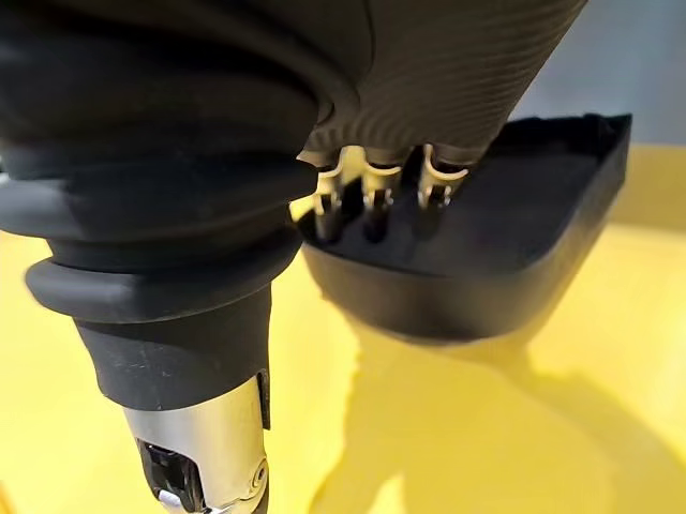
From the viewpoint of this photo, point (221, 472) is 8 cm away.
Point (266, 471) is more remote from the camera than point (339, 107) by 2 cm.
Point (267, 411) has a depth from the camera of 8 cm.
